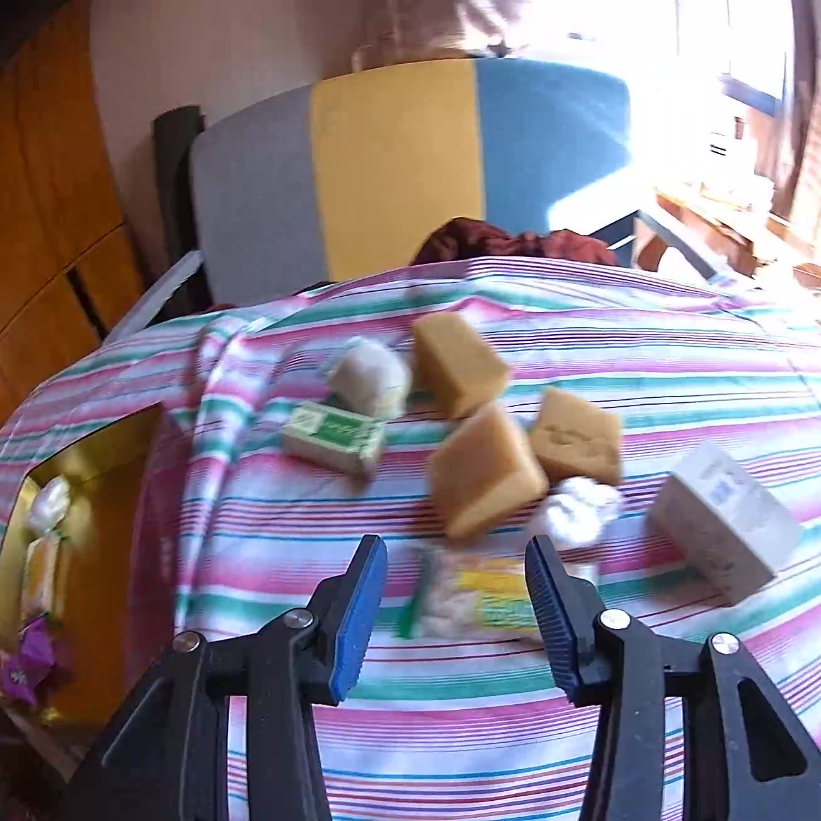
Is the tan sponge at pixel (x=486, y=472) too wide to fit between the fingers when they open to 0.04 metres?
Yes.
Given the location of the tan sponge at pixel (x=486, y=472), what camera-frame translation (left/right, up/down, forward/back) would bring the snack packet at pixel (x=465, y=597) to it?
Right: 0.012 metres, up: 0.065 metres and forward: 0.022 metres.
